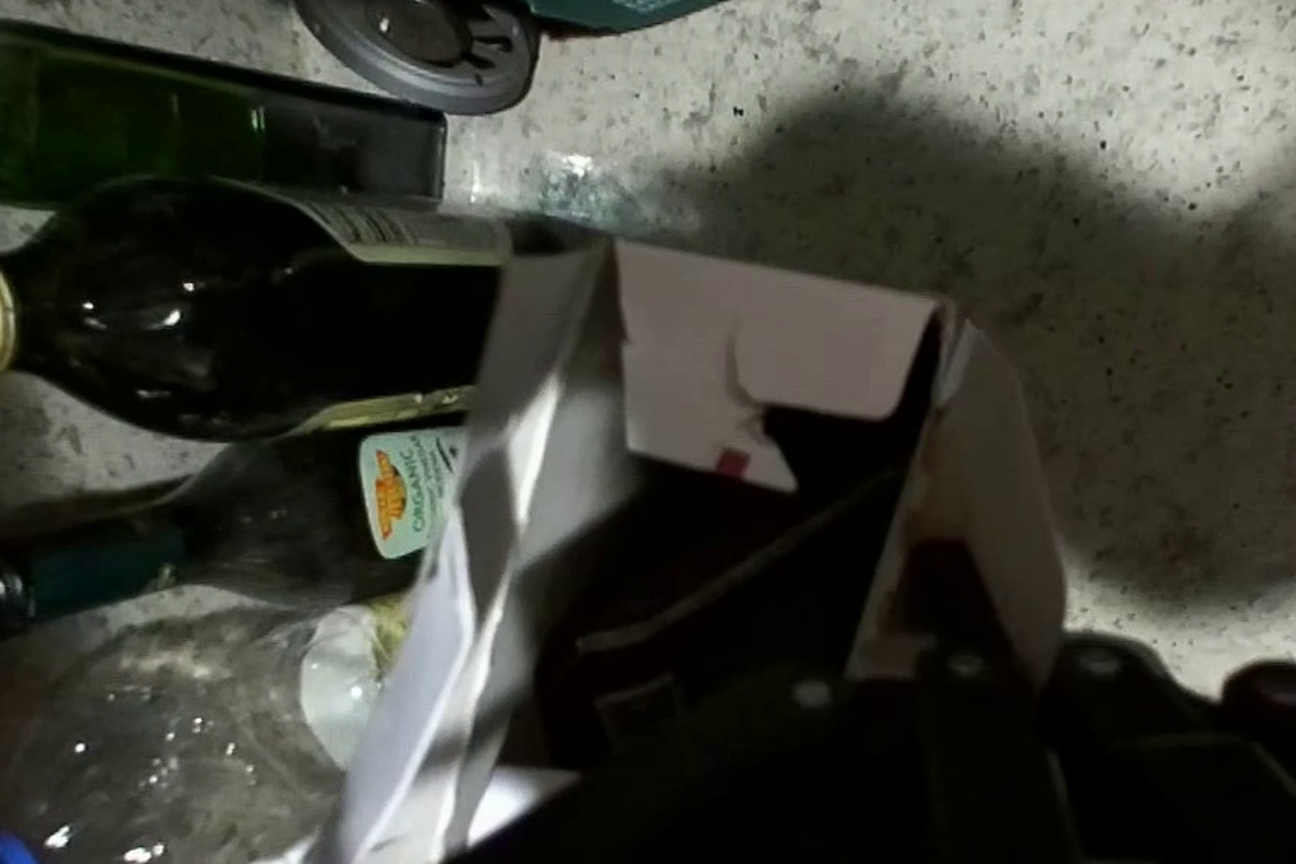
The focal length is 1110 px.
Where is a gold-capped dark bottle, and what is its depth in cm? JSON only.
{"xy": [237, 311], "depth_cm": 34.3}
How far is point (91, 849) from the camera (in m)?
0.332
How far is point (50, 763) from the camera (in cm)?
34.7
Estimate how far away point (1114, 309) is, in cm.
39.5
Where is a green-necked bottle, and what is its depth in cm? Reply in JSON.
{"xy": [28, 111], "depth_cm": 34.7}
